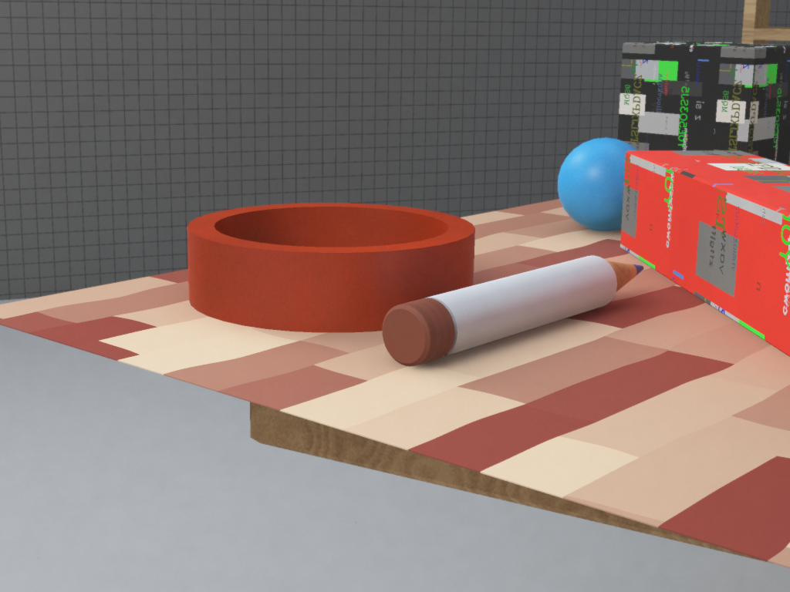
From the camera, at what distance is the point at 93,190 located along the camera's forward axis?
3.068 meters

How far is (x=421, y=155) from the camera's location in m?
3.381

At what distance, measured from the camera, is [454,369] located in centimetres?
33.9

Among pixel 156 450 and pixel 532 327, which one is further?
pixel 156 450

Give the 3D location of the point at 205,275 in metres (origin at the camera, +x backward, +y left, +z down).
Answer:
(-0.389, 0.058, -0.006)

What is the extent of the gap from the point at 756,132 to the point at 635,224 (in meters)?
0.170

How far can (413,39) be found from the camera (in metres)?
3.302

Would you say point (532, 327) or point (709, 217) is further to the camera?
point (709, 217)

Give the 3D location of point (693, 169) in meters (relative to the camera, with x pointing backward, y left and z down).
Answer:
(-0.444, -0.104, -0.044)

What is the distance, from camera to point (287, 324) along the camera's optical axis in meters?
0.375

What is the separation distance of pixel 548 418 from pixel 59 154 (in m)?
2.866

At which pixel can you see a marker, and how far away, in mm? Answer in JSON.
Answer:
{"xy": [501, 307], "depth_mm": 358}

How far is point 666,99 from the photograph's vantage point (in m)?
0.647

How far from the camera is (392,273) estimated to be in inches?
14.74

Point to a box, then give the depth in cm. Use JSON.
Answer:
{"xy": [706, 97], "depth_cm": 63.2}

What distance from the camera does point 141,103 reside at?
306.7 centimetres

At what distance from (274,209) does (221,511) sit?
142.3 centimetres

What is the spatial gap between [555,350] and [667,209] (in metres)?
0.117

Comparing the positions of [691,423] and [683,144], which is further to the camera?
[683,144]
